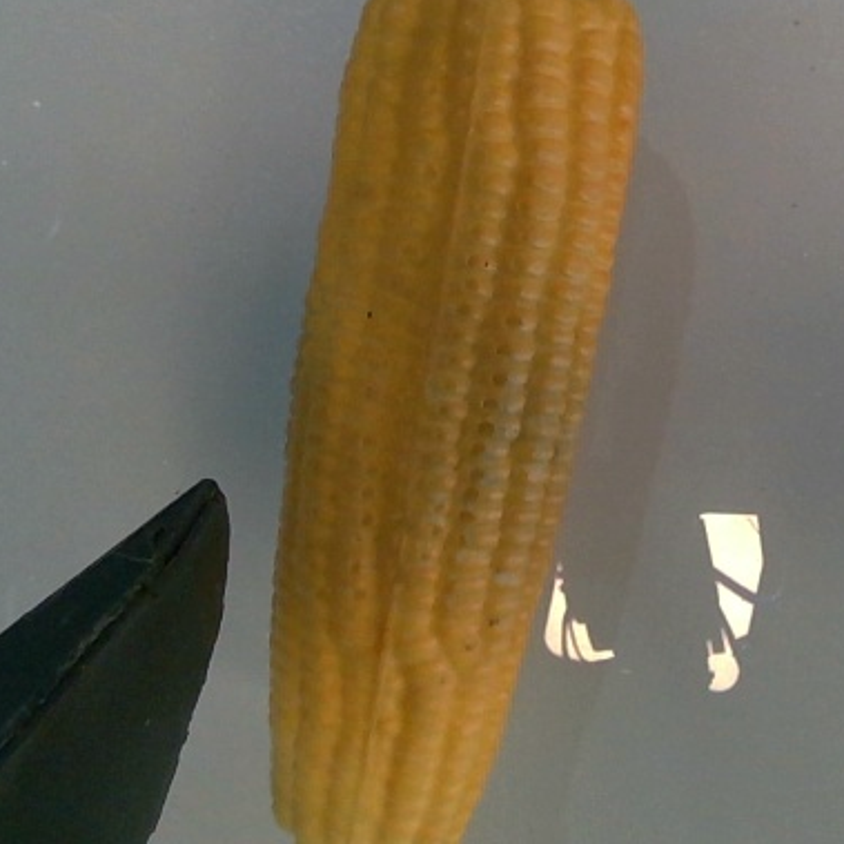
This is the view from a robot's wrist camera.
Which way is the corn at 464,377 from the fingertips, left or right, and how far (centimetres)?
From here, 1.6 centimetres to the left.

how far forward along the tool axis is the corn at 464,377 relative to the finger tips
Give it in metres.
0.035 metres from the fingertips.

